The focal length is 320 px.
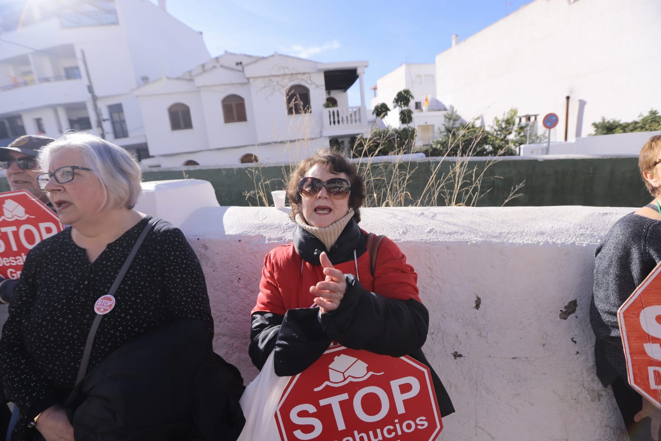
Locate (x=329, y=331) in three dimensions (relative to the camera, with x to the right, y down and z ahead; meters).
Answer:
(0.00, 0.38, 1.10)

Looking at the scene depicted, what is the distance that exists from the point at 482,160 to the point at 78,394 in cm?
563

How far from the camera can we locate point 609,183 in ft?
17.8

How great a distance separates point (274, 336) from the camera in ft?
4.17

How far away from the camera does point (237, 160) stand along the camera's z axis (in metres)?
16.7

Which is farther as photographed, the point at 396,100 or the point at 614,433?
the point at 396,100

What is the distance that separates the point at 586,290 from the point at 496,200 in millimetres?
4656

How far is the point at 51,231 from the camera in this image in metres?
1.90

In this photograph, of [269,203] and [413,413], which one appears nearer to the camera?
[413,413]

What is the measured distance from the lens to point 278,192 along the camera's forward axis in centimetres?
216

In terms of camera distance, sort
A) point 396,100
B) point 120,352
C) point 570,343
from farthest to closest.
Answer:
point 396,100 → point 570,343 → point 120,352

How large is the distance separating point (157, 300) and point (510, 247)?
5.20 ft

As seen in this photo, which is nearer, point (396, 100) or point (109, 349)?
point (109, 349)

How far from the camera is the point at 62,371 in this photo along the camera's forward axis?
1298mm

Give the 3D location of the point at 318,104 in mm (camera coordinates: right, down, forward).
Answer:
(-532, -5219, 14602)

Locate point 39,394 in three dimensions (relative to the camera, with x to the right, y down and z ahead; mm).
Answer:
(-1160, 692, 1287)

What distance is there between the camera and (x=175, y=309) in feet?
4.36

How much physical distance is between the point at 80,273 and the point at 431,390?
1501 mm

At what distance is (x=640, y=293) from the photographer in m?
1.20

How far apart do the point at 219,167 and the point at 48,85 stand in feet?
64.2

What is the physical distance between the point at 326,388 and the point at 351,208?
775 mm

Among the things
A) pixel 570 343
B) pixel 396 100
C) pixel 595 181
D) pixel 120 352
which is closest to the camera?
pixel 120 352

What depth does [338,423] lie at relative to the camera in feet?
4.17
